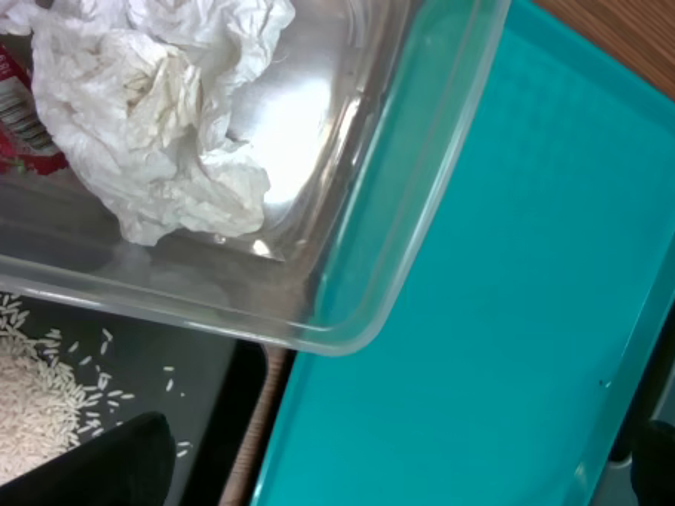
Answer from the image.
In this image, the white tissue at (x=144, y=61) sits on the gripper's left.
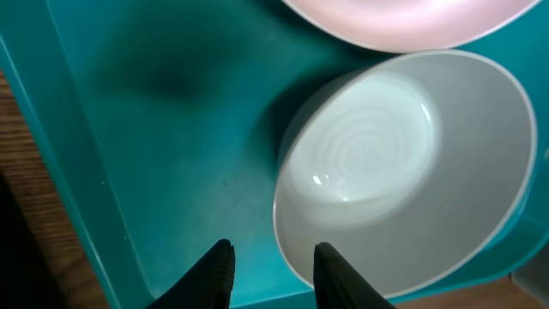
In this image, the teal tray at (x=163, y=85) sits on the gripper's left.
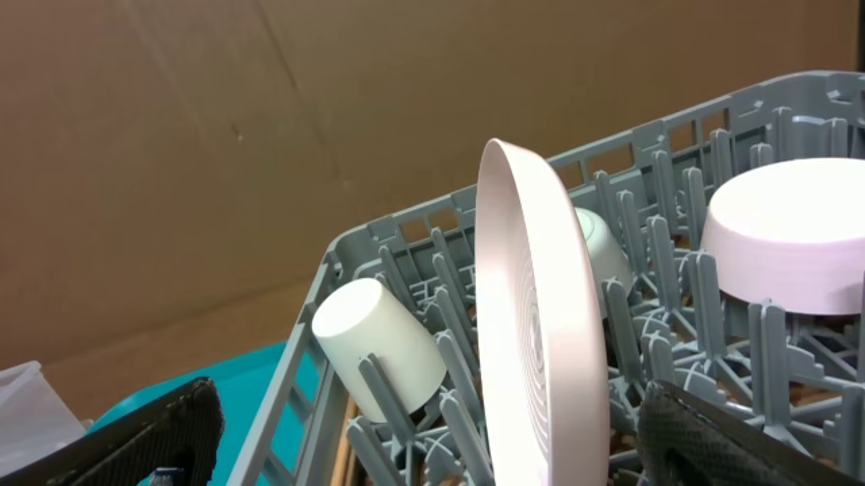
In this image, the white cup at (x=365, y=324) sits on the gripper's left.
